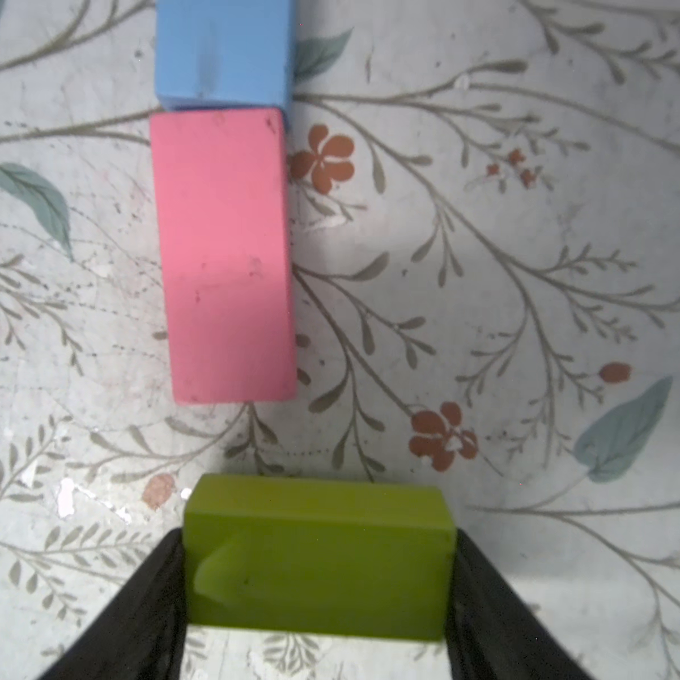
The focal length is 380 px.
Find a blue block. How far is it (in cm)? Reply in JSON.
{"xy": [221, 53], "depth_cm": 8.1}
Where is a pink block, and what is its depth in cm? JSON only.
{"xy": [226, 252], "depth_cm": 8.5}
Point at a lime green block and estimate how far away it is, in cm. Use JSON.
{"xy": [315, 558], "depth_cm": 8.4}
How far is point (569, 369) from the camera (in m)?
0.104
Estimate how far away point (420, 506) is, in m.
0.088
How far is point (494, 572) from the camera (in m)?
0.076
